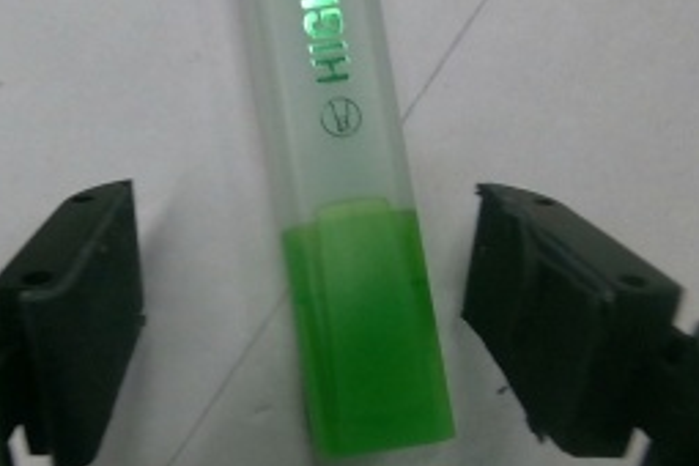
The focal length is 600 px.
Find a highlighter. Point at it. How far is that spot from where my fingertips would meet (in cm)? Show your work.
Where the fingertips would meet: pixel (292, 256), depth: about 10.8 cm
Highlighter: pixel (352, 242), depth: about 9.8 cm
Ahead = object depth - fingertip depth = 9.8 - 10.8 = -1.0 cm
Right of the fingertips: about 0.9 cm
Down from the fingertips: about -0.2 cm
Straight-line distance = sqrt(ahead^2 + right^2 + down^2) = sqrt((-1.0)^2 + 0.9^2 + (-0.2)^2) = 1.4 cm
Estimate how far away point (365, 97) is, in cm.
10.2
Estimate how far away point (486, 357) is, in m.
0.111
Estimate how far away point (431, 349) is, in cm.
9.8
